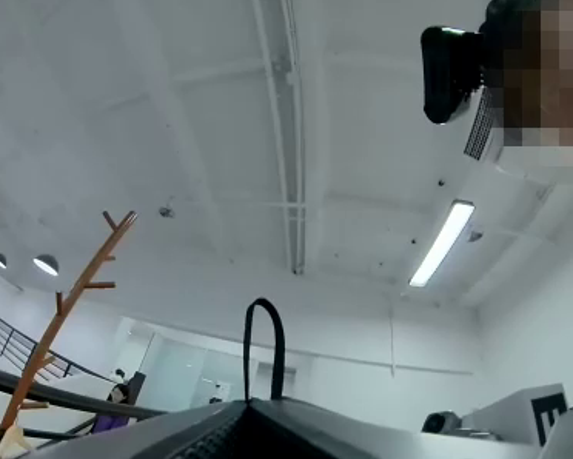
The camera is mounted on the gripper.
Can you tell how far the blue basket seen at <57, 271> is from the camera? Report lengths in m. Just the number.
Can't see any blue basket.
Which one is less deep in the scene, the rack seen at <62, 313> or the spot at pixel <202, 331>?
rack seen at <62, 313>
